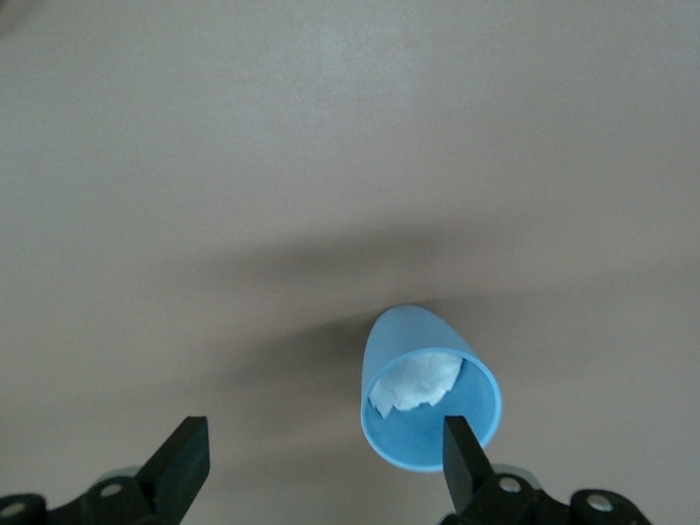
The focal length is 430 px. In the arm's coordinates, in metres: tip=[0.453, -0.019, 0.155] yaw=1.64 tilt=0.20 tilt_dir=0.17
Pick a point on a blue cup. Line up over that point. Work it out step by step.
Blue cup: at (407, 438)
Where the gripper would land: (334, 287)
Error right in the image: about 0.045 m
Error up in the image: about -0.073 m
Image right, in the arm's axes = (cos(yaw), sin(yaw)) = (cos(1.64), sin(1.64)) = (-0.069, 0.998)
Image up, in the arm's axes = (-sin(yaw), cos(yaw)) = (-0.998, -0.069)
Move = error right * image right + error up * image up = 0.045 * (-0.069, 0.998) + (-0.073) * (-0.998, -0.069) = (0.070, 0.050) m
Target = tip + move = (0.453, -0.019) + (0.070, 0.050) = (0.523, 0.031) m
Length of the move = sqrt(0.070^2 + 0.050^2) = 0.086 m
Lined up already (within 0.02 m)? 0.086 >= 0.02, so no
